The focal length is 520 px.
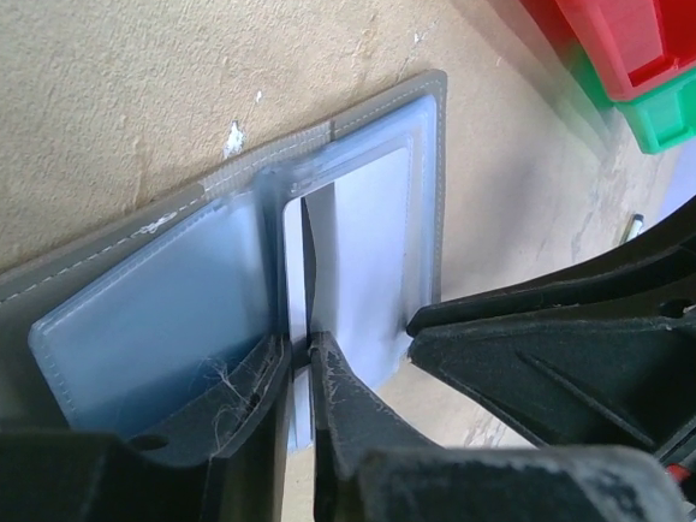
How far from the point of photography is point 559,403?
174mm

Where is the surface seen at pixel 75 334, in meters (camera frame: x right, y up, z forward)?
(-0.053, -0.014, 0.098)

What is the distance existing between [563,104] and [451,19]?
0.135 meters

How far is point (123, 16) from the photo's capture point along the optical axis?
3.66 inches

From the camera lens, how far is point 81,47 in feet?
0.291

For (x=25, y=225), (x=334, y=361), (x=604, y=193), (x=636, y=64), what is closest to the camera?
(x=25, y=225)

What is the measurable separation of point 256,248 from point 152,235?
2.9cm

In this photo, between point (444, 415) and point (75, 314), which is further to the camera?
point (444, 415)

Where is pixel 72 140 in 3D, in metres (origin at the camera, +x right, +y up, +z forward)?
(-0.051, 0.022, 0.092)

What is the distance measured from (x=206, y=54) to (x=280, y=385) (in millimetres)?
77

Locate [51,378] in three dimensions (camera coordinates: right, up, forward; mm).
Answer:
(-57, -22, 96)

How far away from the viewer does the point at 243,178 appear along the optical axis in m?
0.124

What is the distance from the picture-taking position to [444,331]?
0.574 feet

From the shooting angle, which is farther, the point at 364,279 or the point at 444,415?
the point at 444,415

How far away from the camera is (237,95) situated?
11.8 cm

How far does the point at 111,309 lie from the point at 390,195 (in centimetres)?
9.3

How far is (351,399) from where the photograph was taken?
0.093 meters

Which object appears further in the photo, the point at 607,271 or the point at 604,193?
the point at 604,193

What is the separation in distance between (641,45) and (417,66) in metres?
0.117

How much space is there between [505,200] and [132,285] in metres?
0.202

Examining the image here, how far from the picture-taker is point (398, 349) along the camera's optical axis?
0.656ft

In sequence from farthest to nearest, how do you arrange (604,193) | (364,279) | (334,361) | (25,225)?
(604,193), (364,279), (334,361), (25,225)

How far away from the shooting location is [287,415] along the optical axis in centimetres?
14.7
